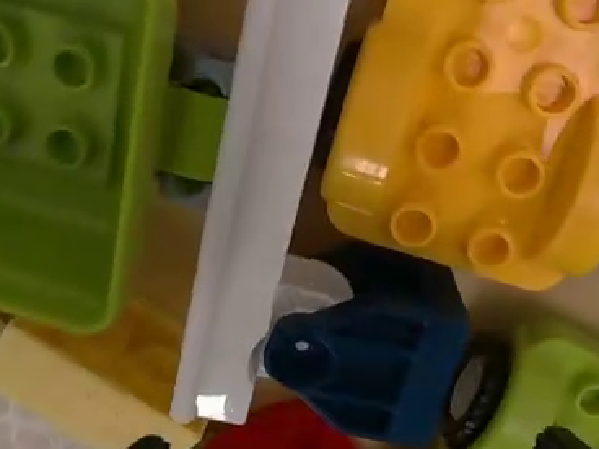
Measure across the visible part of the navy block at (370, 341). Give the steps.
Actual size ≈ 3.7 cm
Edges: (287, 315), (457, 370)
Apparent size = √((457 − 287)² + (370 − 315)²) = 179 px
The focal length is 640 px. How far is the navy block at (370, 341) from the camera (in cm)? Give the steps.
Depth = focal length × actual size ÷ apparent size = 640 × 3.7 ÷ 179 = 13.2 cm
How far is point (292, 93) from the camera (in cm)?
10.5
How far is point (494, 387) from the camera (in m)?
0.14
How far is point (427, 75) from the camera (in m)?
0.12
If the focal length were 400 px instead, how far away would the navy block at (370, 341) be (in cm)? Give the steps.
Depth = focal length × actual size ÷ apparent size = 400 × 3.7 ÷ 179 = 8.3 cm
